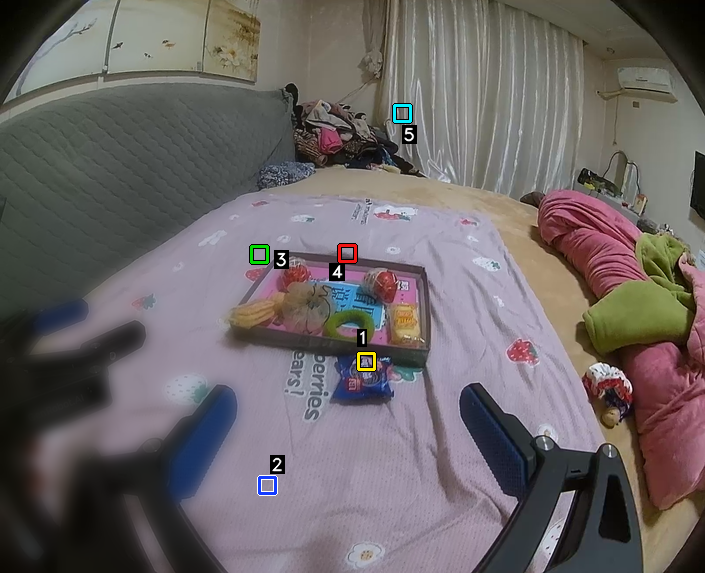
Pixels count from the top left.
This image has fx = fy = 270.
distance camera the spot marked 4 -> 0.600 metres.
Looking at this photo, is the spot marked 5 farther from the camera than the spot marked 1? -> Yes.
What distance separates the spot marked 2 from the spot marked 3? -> 0.509 metres.
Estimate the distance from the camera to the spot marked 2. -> 0.218 metres.
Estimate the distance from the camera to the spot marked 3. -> 0.605 metres.
